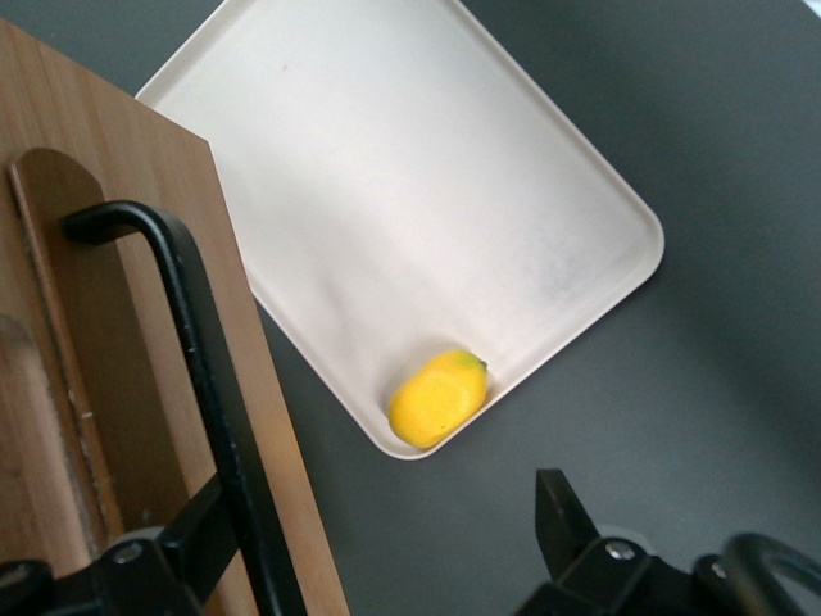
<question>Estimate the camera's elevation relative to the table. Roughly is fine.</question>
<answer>about 38 cm</answer>
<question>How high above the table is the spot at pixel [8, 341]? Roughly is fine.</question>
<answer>about 28 cm</answer>
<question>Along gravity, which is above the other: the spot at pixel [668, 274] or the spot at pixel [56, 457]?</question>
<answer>the spot at pixel [56, 457]</answer>
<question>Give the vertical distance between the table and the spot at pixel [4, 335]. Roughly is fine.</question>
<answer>about 28 cm</answer>
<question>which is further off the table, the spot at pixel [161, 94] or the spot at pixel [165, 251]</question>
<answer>the spot at pixel [165, 251]</answer>
